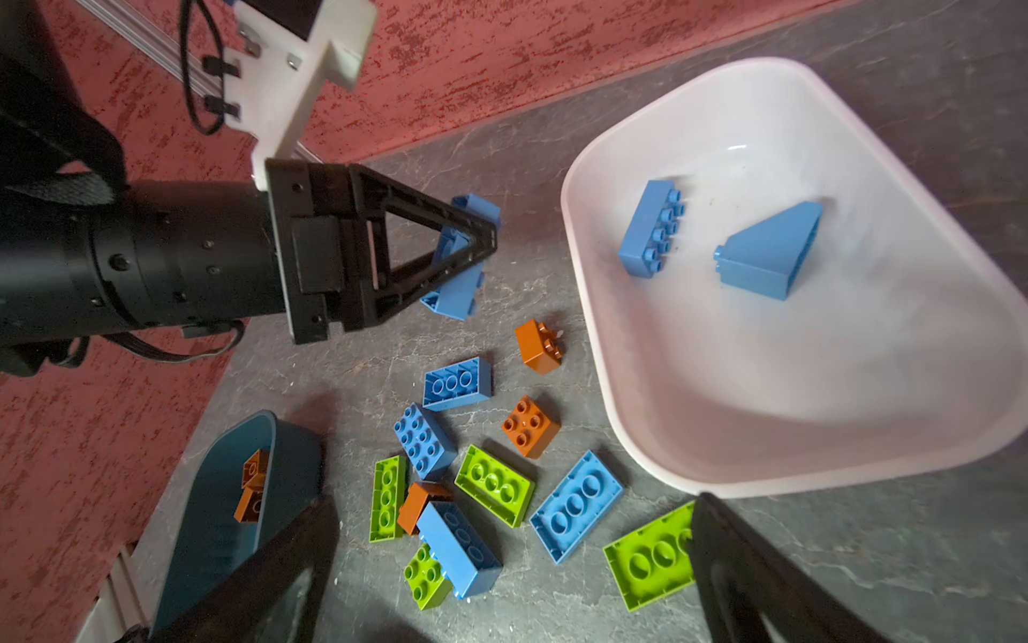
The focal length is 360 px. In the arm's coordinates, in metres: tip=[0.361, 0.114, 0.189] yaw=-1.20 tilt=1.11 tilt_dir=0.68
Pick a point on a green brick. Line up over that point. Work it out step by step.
Green brick: at (648, 556)
Where the gripper would land: (651, 535)
Error right in the picture: about -0.004 m
Error up in the picture: about -0.010 m
Picture right, in the arm's axes = (cos(yaw), sin(yaw)) = (cos(-1.20), sin(-1.20)) = (0.362, -0.932)
Picture up, in the arm's axes = (-sin(yaw), cos(yaw)) = (0.932, 0.362)
Move = error right * picture right + error up * picture up = -0.004 * (0.362, -0.932) + (-0.010) * (0.932, 0.362) = (-0.011, 0.000) m
New position = tip + move = (0.361, 0.114) + (-0.011, 0.000) = (0.350, 0.114) m
Length of the move = sqrt((-0.011)^2 + 0.000^2) = 0.011 m
Lined up before the move (within 0.02 m)? 0.011 < 0.02, so yes
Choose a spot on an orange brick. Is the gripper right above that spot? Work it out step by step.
Orange brick: at (530, 430)
Where the gripper would land: (651, 535)
Error right in the picture: about -0.072 m
Error up in the picture: about 0.067 m
Picture right, in the arm's axes = (cos(yaw), sin(yaw)) = (cos(-1.20), sin(-1.20)) = (0.362, -0.932)
Picture up, in the arm's axes = (-sin(yaw), cos(yaw)) = (0.932, 0.362)
Move = error right * picture right + error up * picture up = -0.072 * (0.362, -0.932) + 0.067 * (0.932, 0.362) = (0.036, 0.091) m
New position = tip + move = (0.361, 0.114) + (0.036, 0.091) = (0.397, 0.205) m
Length of the move = sqrt(0.036^2 + 0.091^2) = 0.098 m
Lined up (within 0.02 m)? 0.098 >= 0.02, so no
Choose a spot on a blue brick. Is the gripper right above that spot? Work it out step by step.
Blue brick: at (587, 492)
Where the gripper would land: (651, 535)
Error right in the picture: about -0.036 m
Error up in the picture: about 0.025 m
Picture right, in the arm's axes = (cos(yaw), sin(yaw)) = (cos(-1.20), sin(-1.20)) = (0.362, -0.932)
Picture up, in the arm's axes = (-sin(yaw), cos(yaw)) = (0.932, 0.362)
Move = error right * picture right + error up * picture up = -0.036 * (0.362, -0.932) + 0.025 * (0.932, 0.362) = (0.010, 0.043) m
New position = tip + move = (0.361, 0.114) + (0.010, 0.043) = (0.371, 0.157) m
Length of the move = sqrt(0.010^2 + 0.043^2) = 0.044 m
Lined up (within 0.02 m)? 0.044 >= 0.02, so no
